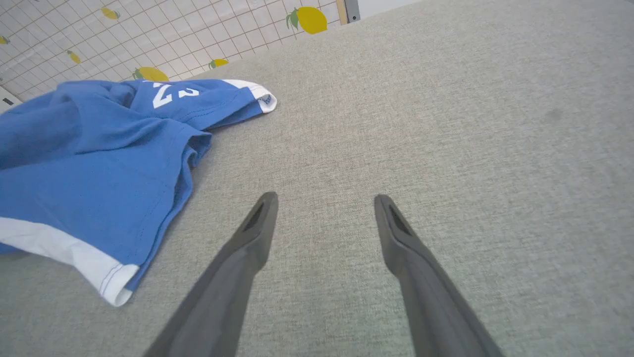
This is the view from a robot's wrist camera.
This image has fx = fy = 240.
The 3D distance between the point at (46, 197) and the point at (519, 271) comes to 321 millimeters.
Of the point at (186, 239) and the point at (263, 123), the one farther from the camera is the point at (263, 123).
In camera coordinates, the point at (519, 271) has a depth of 113 millimeters.
Judging by eye, the point at (546, 317) is 102 millimeters from the camera.
Depth comparison of the point at (46, 197) and the point at (286, 321): the farther is the point at (46, 197).
From where the picture was taken, the point at (326, 166) is about 174 millimeters away.
